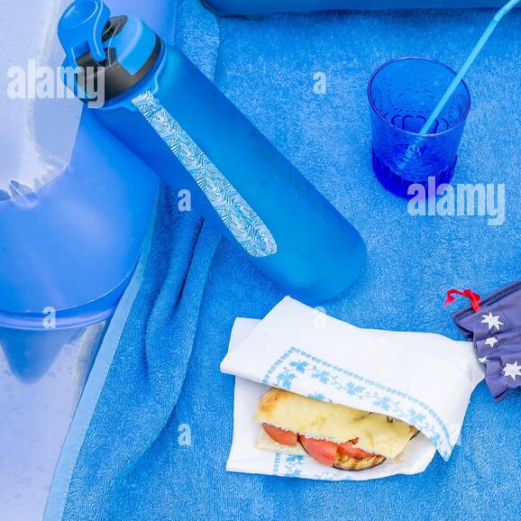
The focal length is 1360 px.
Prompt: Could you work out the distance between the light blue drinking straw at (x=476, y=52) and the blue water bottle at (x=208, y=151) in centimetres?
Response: They're about 21.6 cm apart.

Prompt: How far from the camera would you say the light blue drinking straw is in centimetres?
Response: I'd estimate 100.2 cm.

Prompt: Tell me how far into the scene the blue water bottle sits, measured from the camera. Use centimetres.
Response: Close to 92.0 cm.

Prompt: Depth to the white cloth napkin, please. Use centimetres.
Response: Approximately 97.2 cm.

